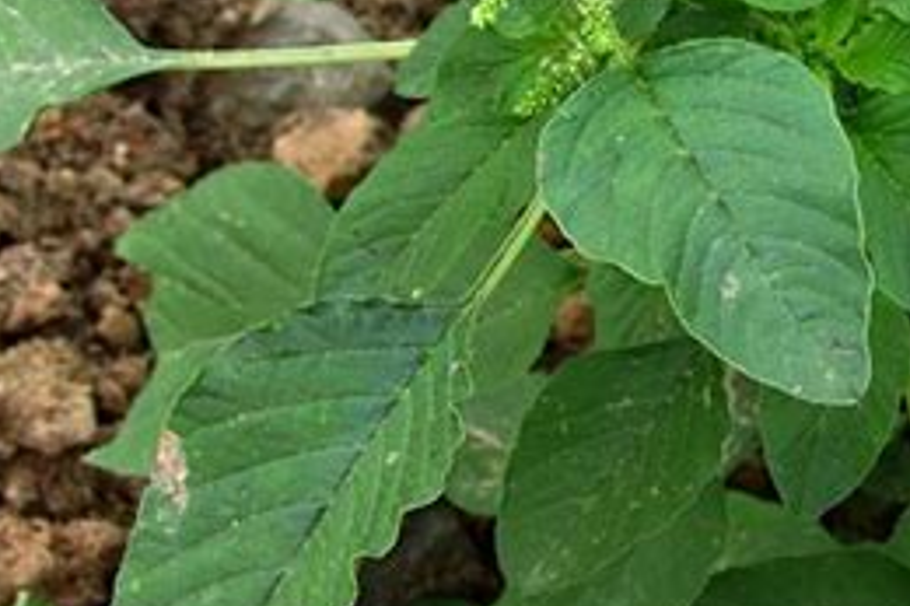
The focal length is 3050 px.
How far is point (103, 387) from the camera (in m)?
0.578
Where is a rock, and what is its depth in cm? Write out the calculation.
Position in the image: (306, 82)
Edges: (211, 106), (369, 40)
Span in pixels = sqrt((369 - 211)**2 + (106 - 40)**2) = 171 px
Real span ~ 3.4 cm
Distance = focal length * real span / span in pixels = 3050 * 3.4 / 171 = 60.6 cm
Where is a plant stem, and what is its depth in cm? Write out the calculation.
Position in the image: (285, 57)
Edges: (159, 61), (414, 47)
Span in pixels = sqrt((414 - 159)**2 + (61 - 47)**2) = 255 px
Real span ~ 4.1 cm
Distance = focal length * real span / span in pixels = 3050 * 4.1 / 255 = 49.0 cm
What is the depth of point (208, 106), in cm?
60.3
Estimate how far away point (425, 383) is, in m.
0.455
